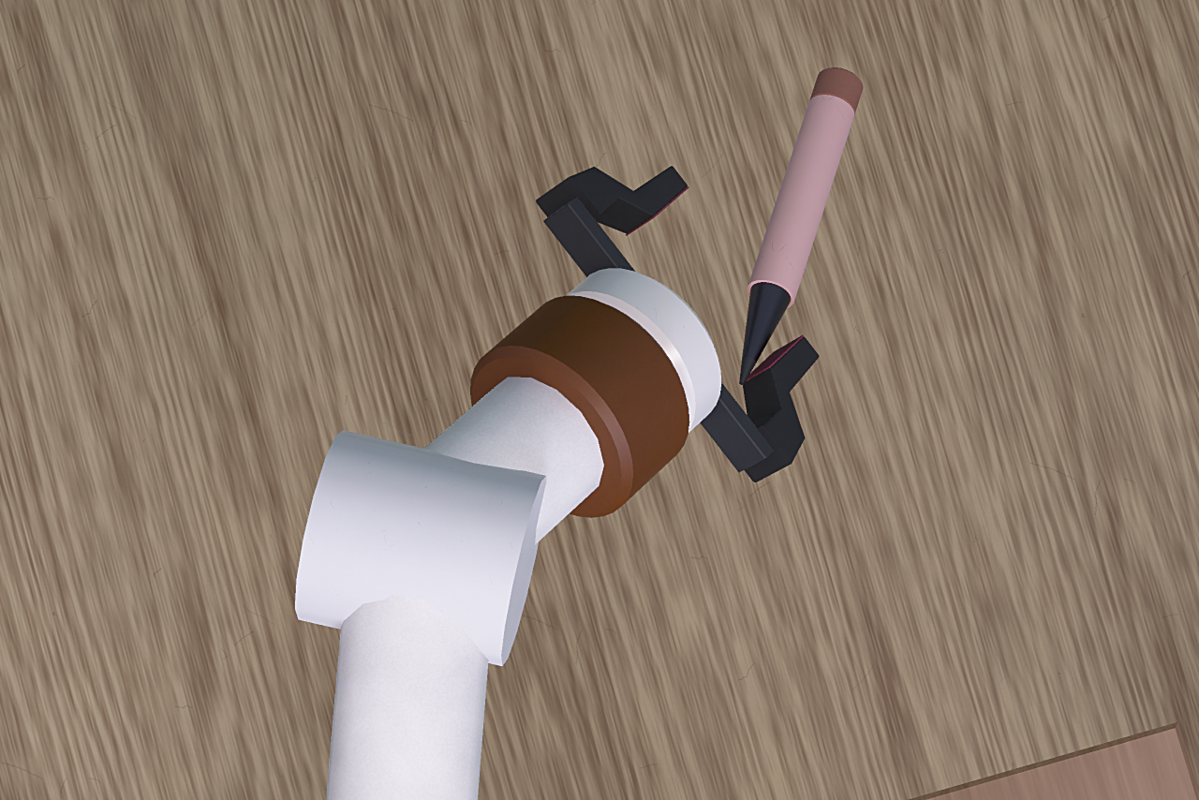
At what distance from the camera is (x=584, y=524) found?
2206 mm

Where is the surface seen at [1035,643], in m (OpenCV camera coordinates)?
(0.258, 0.144, 2.184)

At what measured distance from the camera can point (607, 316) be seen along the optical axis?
1.304 meters

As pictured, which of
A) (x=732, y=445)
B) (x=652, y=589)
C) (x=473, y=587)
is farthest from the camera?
(x=652, y=589)

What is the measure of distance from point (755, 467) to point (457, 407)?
867 mm

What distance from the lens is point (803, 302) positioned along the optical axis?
2215mm

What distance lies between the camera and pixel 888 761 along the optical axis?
2.181 meters

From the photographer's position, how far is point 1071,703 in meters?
2.179

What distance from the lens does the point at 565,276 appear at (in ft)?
7.297

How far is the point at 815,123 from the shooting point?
141.6 centimetres

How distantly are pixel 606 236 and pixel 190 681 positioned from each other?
3.048 ft

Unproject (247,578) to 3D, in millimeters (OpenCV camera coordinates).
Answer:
(-211, 107, 2213)

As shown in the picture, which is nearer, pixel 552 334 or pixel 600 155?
pixel 552 334

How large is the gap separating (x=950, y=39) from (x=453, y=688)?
1072 mm

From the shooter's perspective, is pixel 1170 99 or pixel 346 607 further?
pixel 1170 99

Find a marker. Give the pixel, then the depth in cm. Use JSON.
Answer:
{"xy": [799, 208], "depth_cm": 139.5}

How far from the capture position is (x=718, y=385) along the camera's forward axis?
1.331 metres

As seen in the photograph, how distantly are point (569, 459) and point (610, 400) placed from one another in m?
0.025
